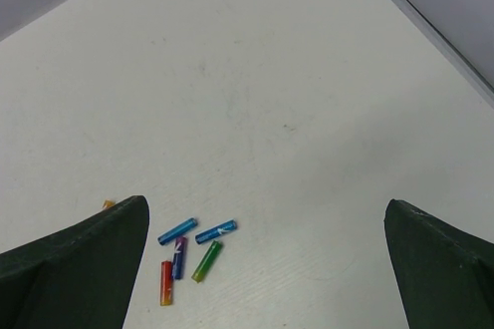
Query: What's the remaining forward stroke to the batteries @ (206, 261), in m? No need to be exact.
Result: 0.09 metres.
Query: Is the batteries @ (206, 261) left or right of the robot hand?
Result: Left.
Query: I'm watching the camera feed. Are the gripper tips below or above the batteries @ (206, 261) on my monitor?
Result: Above.
